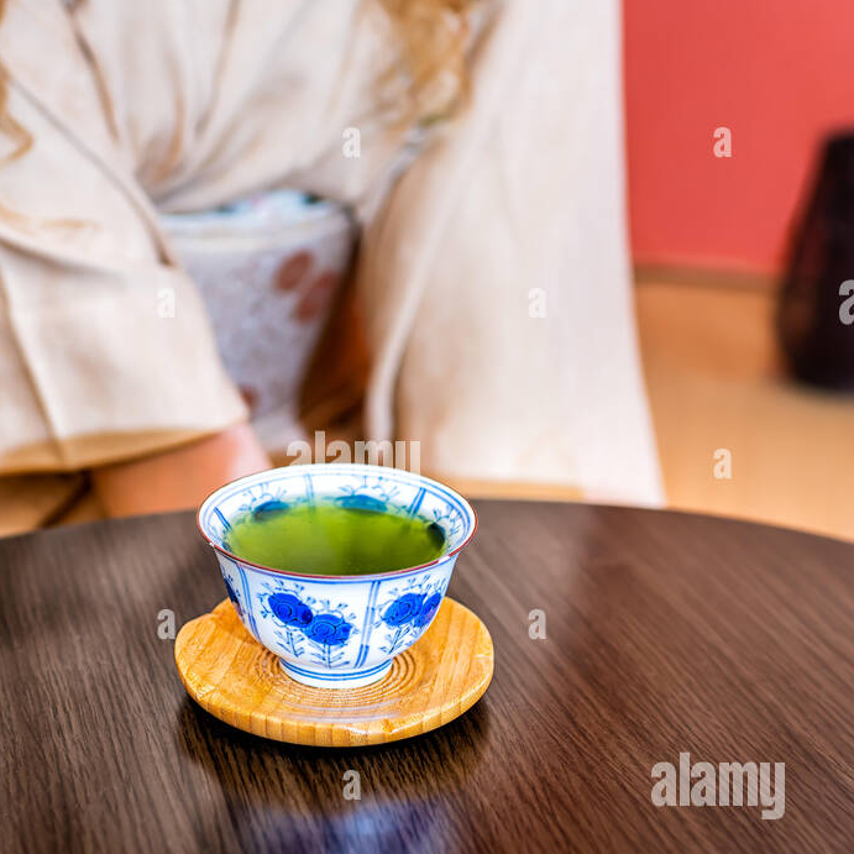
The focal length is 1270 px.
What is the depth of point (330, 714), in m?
0.568
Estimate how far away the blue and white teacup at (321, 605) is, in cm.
55.7
